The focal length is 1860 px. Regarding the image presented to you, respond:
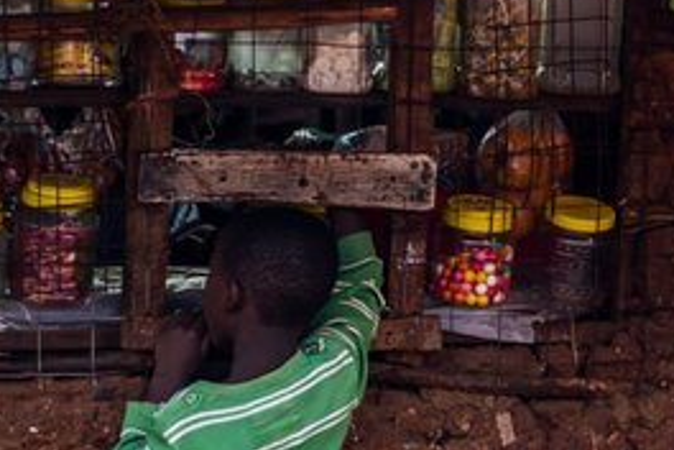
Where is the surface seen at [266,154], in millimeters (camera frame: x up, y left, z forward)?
(165, 166, 4406)

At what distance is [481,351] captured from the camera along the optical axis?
474 centimetres

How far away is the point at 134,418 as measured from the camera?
4.32m

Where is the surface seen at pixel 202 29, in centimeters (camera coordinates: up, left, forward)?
(46, 32, 441)

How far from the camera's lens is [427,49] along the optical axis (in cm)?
451

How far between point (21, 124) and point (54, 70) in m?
0.37

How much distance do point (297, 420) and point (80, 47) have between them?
41.4 inches

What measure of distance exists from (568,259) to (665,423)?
49 centimetres

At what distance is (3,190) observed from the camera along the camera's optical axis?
470cm

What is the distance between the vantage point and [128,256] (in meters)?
4.48

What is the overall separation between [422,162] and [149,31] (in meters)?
0.72

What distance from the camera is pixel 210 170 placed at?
4.40 meters

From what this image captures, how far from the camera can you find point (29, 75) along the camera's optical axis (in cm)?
447

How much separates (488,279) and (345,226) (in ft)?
1.48

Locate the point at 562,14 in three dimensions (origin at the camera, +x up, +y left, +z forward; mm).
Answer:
(530, -569, 4711)

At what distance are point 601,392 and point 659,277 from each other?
33 centimetres

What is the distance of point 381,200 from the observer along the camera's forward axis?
4457 millimetres

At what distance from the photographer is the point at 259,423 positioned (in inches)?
161

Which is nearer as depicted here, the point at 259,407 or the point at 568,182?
the point at 259,407

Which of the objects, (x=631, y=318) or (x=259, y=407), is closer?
(x=259, y=407)
